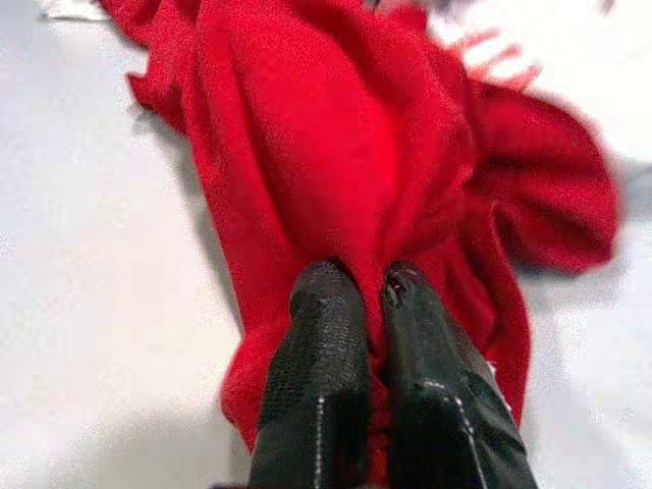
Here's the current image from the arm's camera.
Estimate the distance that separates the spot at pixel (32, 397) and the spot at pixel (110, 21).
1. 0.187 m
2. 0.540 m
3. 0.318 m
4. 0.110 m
3. 0.318 m
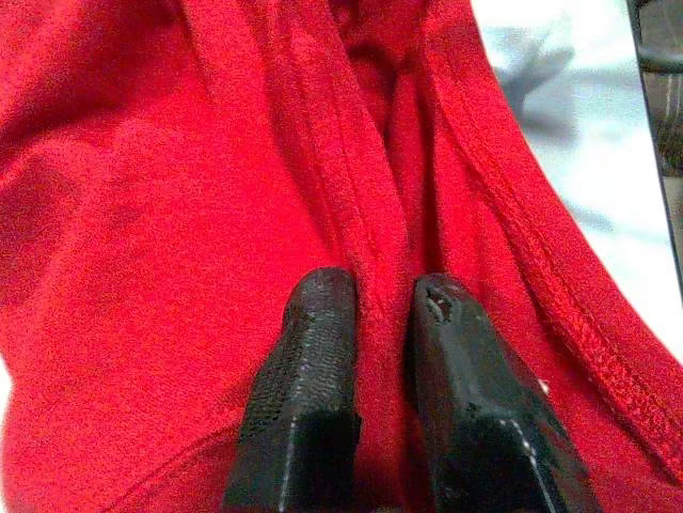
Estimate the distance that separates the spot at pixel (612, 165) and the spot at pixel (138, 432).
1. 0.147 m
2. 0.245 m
1. 0.147 m
